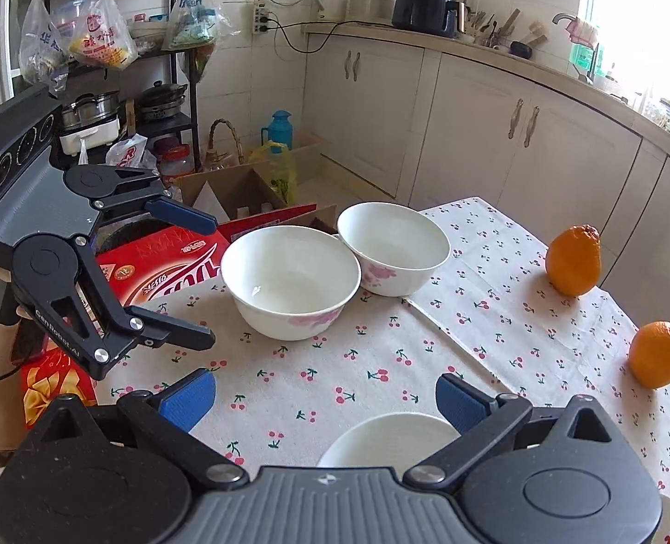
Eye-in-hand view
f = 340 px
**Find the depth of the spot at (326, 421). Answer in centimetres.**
23.2 centimetres

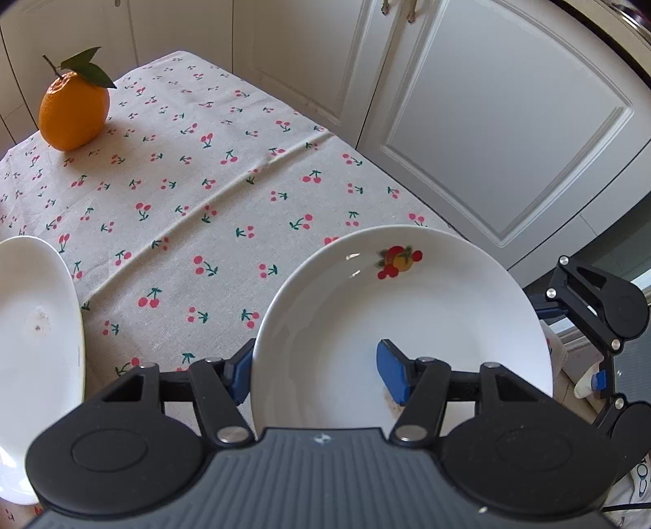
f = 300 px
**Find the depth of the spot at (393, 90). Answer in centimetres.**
65.9 centimetres

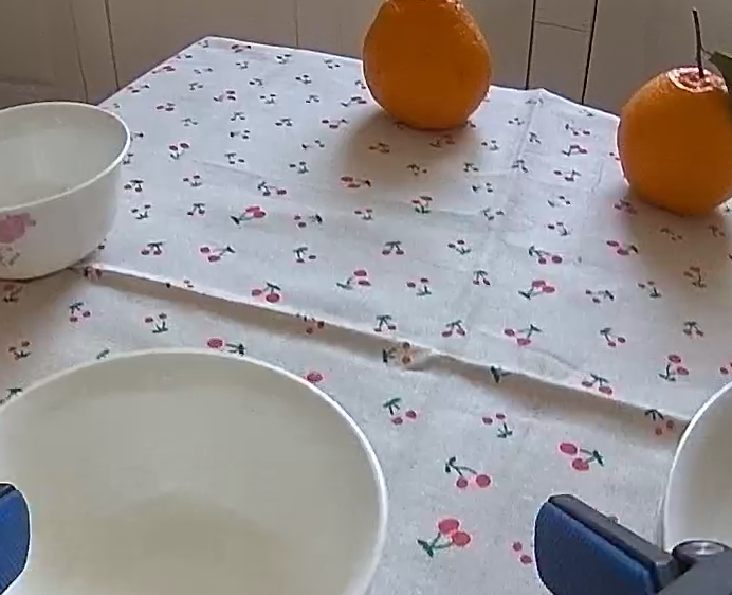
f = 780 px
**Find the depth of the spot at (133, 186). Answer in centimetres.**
43.1 centimetres

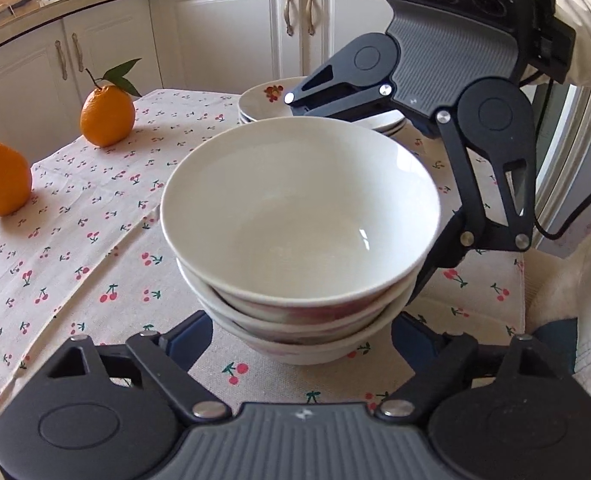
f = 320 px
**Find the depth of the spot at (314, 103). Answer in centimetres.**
20.3 centimetres

